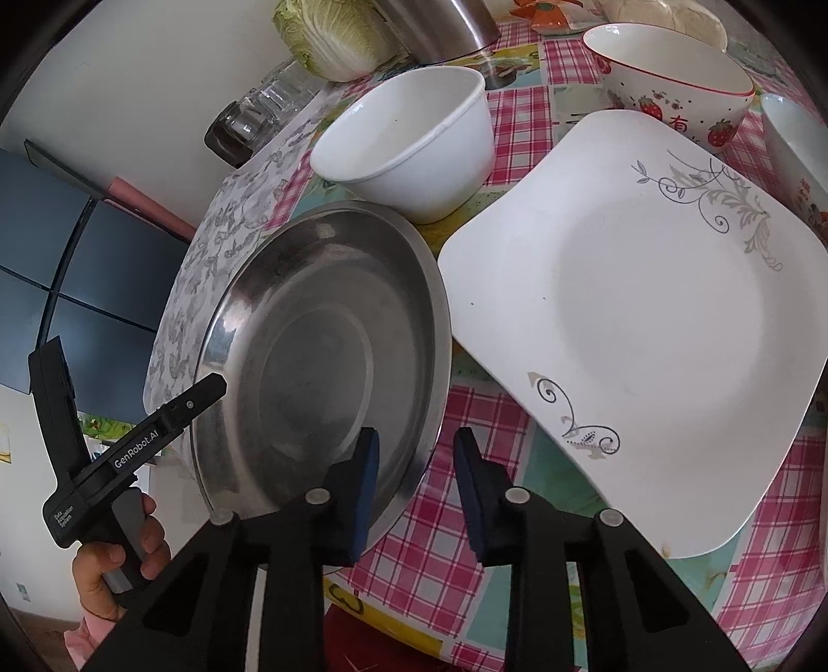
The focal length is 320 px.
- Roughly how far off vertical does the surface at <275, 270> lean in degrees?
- about 42°
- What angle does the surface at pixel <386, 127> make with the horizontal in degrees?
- about 79°
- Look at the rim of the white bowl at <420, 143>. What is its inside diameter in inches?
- about 4 inches
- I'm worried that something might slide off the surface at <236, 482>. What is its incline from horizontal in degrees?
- about 35°
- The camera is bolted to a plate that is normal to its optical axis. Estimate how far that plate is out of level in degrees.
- about 35°
